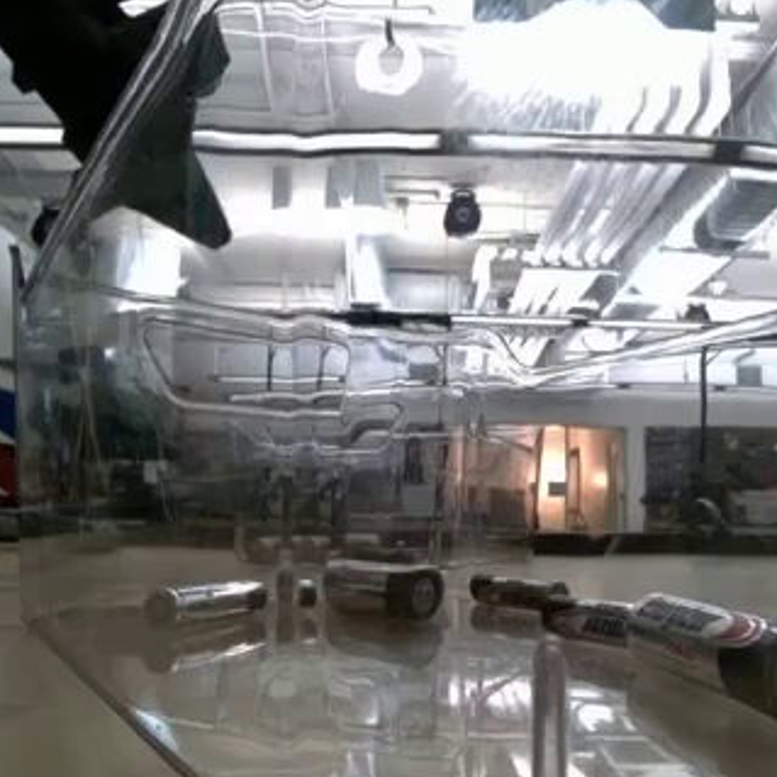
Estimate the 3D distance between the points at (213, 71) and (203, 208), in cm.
9.7
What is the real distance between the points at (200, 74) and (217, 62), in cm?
1.4
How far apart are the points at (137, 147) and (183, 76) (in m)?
0.079
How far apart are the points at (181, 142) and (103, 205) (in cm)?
11.1
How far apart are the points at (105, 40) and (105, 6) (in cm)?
9.6
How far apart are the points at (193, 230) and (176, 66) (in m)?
0.098
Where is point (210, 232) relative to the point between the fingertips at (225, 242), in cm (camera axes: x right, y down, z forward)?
-0.6, -0.3, -1.0
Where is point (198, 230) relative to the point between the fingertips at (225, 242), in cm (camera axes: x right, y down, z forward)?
-1.4, -0.5, -0.9
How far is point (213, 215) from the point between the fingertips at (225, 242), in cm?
1.7
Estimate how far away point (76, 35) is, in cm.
42.8
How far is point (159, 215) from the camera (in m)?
0.469
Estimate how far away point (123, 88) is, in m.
0.381
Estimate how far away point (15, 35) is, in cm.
41.8
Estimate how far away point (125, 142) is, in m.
0.422
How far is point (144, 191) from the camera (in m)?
0.451
